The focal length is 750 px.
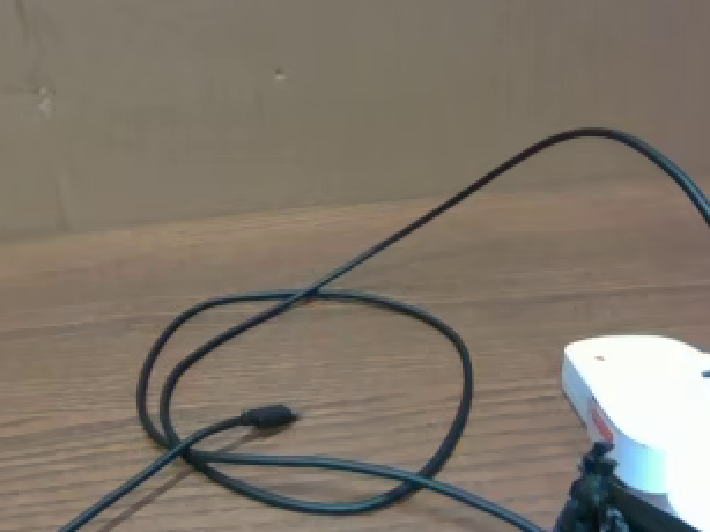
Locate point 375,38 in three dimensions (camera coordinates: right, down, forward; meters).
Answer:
(0.014, -0.174, 0.581)

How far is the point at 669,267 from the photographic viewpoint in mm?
523

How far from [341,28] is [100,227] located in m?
0.257

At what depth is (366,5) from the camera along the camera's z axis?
0.570m

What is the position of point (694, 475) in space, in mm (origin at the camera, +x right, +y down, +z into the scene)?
(123, 78, 314)

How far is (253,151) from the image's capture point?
609mm

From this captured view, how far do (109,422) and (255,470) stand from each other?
0.091 metres

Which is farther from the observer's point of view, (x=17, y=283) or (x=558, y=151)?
(x=558, y=151)

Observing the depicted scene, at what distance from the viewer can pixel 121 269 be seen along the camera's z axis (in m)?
0.551

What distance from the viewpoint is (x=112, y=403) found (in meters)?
0.408

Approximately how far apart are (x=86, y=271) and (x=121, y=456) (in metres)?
0.219

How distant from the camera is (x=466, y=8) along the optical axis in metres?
0.581

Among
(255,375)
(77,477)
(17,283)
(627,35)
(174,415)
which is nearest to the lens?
(77,477)

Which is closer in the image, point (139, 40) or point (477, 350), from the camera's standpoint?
point (477, 350)

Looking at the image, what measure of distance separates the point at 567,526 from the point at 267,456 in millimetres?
279

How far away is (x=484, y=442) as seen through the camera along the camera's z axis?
0.381 meters

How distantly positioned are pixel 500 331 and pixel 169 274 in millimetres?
232

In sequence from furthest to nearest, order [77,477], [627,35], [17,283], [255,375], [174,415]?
1. [627,35]
2. [17,283]
3. [255,375]
4. [174,415]
5. [77,477]

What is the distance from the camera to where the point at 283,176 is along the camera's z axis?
0.621 metres

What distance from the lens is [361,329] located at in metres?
0.468

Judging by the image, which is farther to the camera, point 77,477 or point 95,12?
point 95,12

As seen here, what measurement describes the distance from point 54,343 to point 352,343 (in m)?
0.191

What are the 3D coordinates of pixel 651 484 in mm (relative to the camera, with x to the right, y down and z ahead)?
(109, 82, 315)
